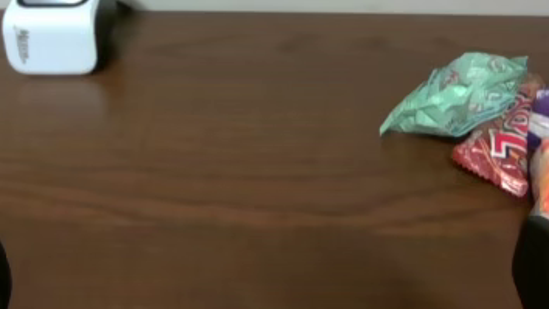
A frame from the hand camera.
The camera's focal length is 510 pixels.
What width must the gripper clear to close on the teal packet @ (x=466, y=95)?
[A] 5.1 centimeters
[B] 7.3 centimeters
A
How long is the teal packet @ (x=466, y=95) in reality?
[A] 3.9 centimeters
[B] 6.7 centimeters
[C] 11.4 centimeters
C
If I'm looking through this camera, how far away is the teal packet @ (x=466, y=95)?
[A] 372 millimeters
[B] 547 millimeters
A
